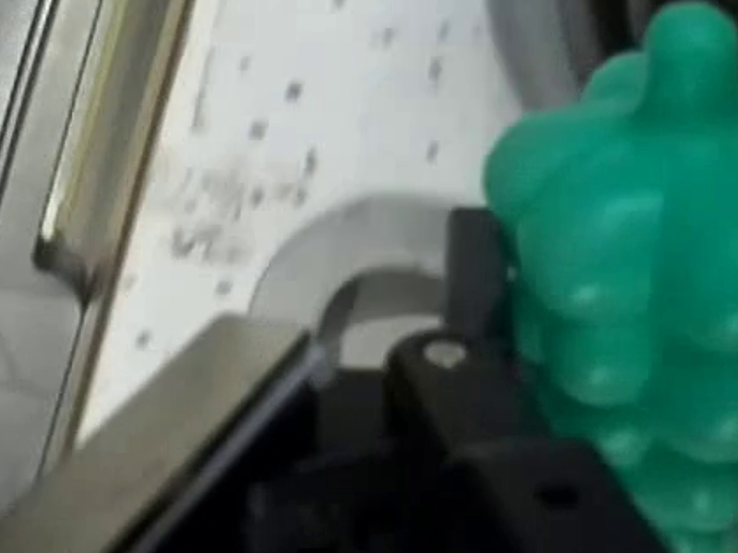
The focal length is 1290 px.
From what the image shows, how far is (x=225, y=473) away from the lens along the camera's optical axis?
108mm

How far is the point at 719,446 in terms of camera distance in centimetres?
14.5

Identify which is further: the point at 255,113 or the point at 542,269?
the point at 255,113

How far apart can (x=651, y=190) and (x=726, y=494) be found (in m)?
0.037

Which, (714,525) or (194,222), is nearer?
(714,525)

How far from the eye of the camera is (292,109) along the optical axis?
250mm

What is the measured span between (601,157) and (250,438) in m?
0.056

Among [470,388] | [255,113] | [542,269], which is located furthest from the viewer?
[255,113]

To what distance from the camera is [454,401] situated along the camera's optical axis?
0.113 metres

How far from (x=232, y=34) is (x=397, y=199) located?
0.157ft

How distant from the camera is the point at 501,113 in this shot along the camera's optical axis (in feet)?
0.836

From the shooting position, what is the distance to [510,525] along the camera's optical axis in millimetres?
90

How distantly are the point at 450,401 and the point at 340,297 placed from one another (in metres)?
0.160

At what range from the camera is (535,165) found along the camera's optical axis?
0.149 meters

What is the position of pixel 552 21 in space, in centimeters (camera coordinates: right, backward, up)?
(3.5, -24.0, 4.8)

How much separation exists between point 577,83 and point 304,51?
0.053 metres

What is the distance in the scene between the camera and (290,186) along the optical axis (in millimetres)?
257

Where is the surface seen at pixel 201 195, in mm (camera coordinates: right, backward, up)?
(-33, -256, 16)

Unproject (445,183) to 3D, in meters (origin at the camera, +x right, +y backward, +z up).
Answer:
(0.016, -0.261, 0.019)

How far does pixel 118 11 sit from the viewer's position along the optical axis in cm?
37.2

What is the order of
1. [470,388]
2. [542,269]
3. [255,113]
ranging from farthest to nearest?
[255,113], [542,269], [470,388]

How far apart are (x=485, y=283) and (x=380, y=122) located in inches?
4.41
